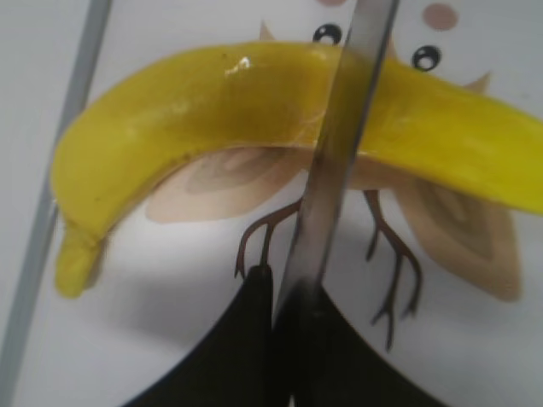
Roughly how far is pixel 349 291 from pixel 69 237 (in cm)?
9.8

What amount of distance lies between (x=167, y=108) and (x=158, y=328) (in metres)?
0.081

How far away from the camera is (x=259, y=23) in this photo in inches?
6.01

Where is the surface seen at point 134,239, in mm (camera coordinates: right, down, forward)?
(-50, 13, 153)

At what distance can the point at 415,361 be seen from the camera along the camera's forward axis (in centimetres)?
15.6

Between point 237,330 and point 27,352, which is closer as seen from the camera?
point 237,330

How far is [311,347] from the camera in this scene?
3.14 inches

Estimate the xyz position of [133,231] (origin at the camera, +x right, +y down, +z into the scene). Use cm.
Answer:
(-5.0, 1.0, 15.3)

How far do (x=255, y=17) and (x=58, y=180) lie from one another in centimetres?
8.8

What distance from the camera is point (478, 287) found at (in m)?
0.156

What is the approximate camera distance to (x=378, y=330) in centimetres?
15.5

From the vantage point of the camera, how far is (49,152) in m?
0.156

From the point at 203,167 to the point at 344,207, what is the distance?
2.11 inches

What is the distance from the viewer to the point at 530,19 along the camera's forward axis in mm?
154

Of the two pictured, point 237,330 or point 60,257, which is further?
point 60,257

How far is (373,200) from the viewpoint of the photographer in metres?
0.154

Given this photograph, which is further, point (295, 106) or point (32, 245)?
point (32, 245)

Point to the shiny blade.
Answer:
(327, 169)
